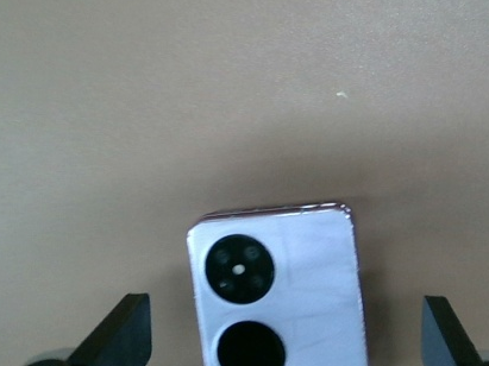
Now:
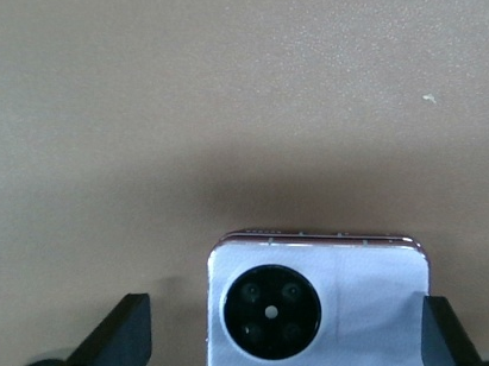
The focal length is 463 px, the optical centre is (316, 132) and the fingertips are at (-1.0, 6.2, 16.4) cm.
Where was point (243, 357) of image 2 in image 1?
[223, 305]
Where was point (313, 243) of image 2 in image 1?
[263, 215]
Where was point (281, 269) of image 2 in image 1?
[241, 237]
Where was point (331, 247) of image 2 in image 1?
[276, 217]
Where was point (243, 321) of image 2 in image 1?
[219, 278]
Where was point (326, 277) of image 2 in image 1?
[275, 239]
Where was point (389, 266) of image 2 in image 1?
[321, 225]
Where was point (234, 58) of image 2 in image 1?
[190, 82]
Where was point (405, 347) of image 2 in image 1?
[341, 284]
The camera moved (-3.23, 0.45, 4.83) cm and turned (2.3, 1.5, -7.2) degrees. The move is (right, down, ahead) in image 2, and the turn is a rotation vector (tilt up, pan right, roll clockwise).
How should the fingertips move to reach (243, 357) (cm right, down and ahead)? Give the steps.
In image 1: (223, 305)
Lens distortion: small
Corrected for the turn = (223, 305) rotated by (-2.3, -1.5, 7.2) degrees = (186, 313)
Shift in x = 186 - 243 = -57 px
Pixels from centre = 186 - 316 = -130 px
Depth = (focal length * move right - pixels from centre * move ahead) / shift = (463 * (-3.23) - (-130) * 4.83) / (-57) = (-1495.49 - (-627.9)) / (-57) = -867.59 / (-57) = 15.2 cm
Right of the camera = (x - centre x) * depth / focal length = (243 - 316) * 15.2 / 463 = -2.4 cm
Down from the camera = (y - centre y) * depth / focal length = (357 - 132) * 15.2 / 463 = 7.4 cm
From the fingertips = (right, down, depth) - fingertips = (-2.4, 7.4, 15.2) - (-1.0, 6.2, 16.4) = (-1.4, 1.2, -1.2) cm
Between the fingers? maybe
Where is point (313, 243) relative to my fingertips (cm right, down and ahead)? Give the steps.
In image 1: (263, 215)
Lens distortion: small
Corrected for the turn = (263, 215) rotated by (-2.3, -1.5, 7.2) degrees = (239, 226)
Shift in x = 239 - 313 = -74 px
Pixels from centre = 239 - 316 = -77 px
Depth = (focal length * move right - pixels from centre * move ahead) / shift = (463 * (-3.23) - (-77) * 4.83) / (-74) = (-1495.49 - (-371.91)) / (-74) = -1123.58 / (-74) = 15.2 cm
Right of the camera = (x - centre x) * depth / focal length = (313 - 316) * 15.2 / 463 = -0.1 cm
Down from the camera = (y - centre y) * depth / focal length = (243 - 132) * 15.2 / 463 = 3.6 cm
From the fingertips = (right, down, depth) - fingertips = (-0.1, 3.6, 15.2) - (-1.0, 6.2, 16.4) = (0.9, -2.6, -1.2) cm
Between the fingers? no
